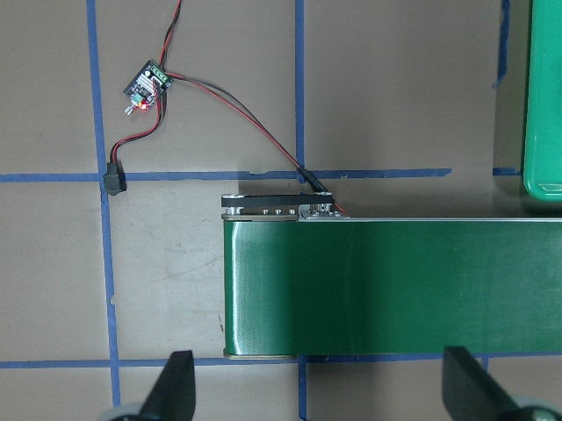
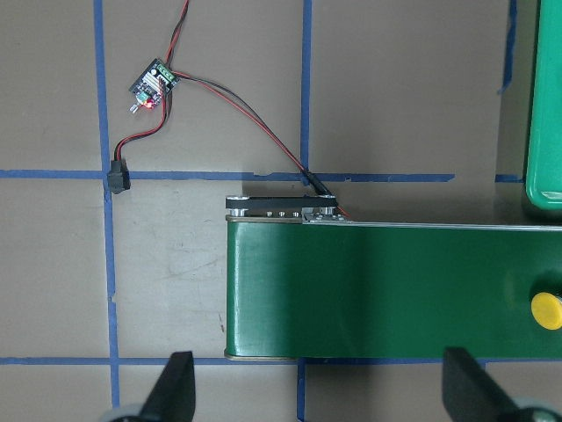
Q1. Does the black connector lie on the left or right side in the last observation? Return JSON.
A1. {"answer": "left"}

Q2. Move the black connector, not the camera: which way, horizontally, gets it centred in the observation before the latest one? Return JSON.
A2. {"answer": "right"}

